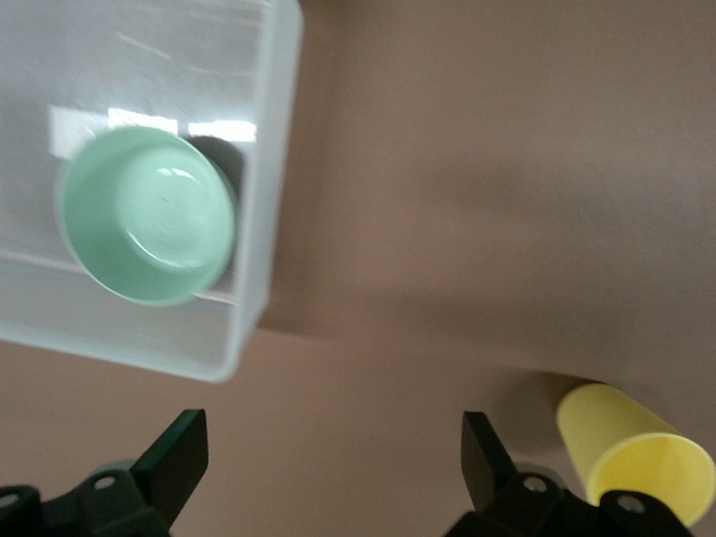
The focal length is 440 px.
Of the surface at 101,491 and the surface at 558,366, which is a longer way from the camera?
The farther one is the surface at 558,366.
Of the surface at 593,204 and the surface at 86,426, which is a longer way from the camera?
The farther one is the surface at 86,426.
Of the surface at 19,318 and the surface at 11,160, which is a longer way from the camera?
The farther one is the surface at 11,160.
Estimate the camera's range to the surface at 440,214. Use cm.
It's 31.6 cm away.
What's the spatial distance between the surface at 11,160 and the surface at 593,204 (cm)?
Estimated: 43.5 cm.
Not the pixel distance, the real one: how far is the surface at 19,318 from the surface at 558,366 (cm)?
roughly 38.4 cm
